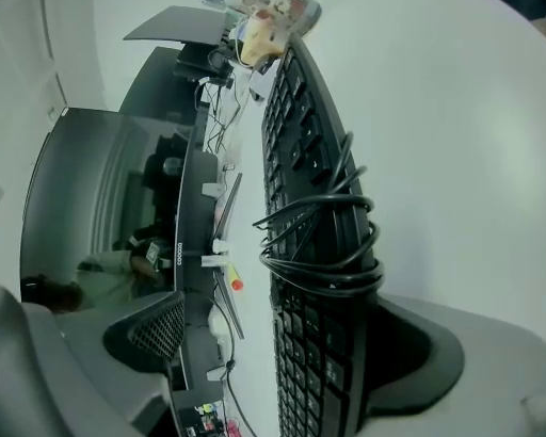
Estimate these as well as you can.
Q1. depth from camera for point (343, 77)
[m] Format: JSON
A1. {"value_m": 0.117}

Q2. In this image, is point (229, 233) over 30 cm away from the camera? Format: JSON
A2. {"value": true}

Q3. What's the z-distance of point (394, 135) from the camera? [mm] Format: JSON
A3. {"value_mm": 87}

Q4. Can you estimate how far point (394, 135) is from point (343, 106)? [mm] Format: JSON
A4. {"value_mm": 59}

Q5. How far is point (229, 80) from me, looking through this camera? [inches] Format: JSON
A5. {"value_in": 15.4}

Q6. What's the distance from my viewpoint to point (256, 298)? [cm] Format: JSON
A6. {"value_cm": 24.6}

